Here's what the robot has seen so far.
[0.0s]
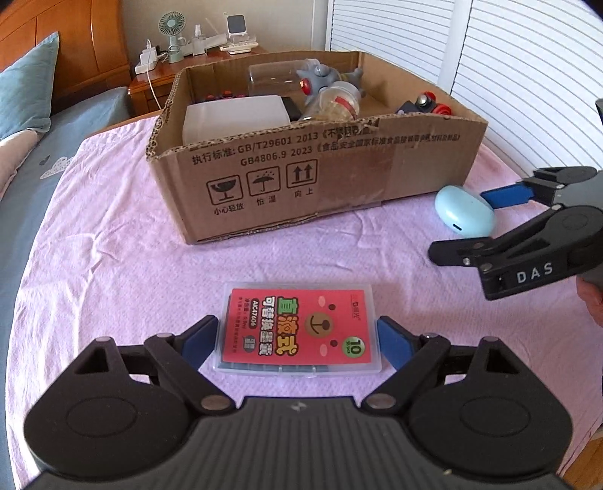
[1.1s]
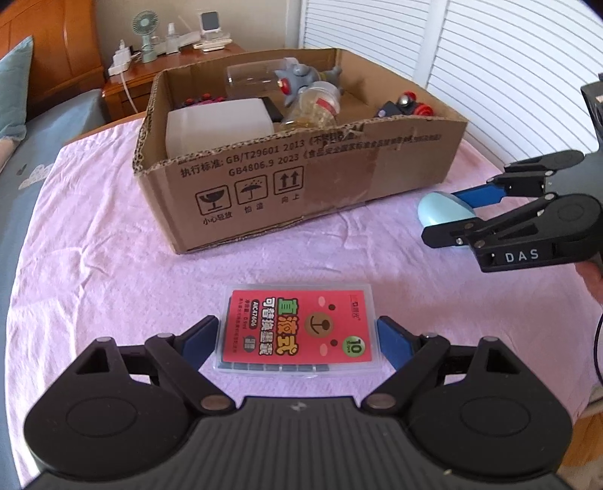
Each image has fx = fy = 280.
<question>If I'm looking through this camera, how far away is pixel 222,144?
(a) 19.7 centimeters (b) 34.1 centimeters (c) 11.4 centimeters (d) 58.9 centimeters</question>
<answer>(a) 19.7 centimeters</answer>
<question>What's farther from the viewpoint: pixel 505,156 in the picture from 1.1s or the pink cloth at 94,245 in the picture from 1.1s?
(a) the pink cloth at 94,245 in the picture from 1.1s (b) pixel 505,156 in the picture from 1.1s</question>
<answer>(b) pixel 505,156 in the picture from 1.1s</answer>
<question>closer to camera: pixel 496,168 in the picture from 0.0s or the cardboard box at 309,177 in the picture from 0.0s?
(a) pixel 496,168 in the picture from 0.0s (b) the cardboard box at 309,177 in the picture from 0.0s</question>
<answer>(b) the cardboard box at 309,177 in the picture from 0.0s</answer>
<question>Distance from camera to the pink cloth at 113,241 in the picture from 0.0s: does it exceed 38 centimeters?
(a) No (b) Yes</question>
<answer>(a) No</answer>
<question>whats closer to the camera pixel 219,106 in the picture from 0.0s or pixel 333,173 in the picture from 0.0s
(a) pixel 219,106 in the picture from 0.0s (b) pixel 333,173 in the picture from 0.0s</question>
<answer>(b) pixel 333,173 in the picture from 0.0s</answer>
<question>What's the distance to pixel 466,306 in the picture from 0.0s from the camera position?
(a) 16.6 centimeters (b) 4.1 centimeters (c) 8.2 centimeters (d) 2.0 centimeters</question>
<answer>(a) 16.6 centimeters</answer>
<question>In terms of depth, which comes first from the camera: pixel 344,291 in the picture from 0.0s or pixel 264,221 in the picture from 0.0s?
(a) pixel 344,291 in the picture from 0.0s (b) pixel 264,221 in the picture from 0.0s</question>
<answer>(a) pixel 344,291 in the picture from 0.0s</answer>
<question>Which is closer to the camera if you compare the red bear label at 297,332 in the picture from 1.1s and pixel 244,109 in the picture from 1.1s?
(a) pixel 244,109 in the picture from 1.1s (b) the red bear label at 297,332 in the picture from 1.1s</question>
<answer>(b) the red bear label at 297,332 in the picture from 1.1s</answer>
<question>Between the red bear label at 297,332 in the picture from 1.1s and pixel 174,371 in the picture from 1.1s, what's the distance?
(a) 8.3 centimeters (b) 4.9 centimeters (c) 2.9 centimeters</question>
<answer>(a) 8.3 centimeters</answer>
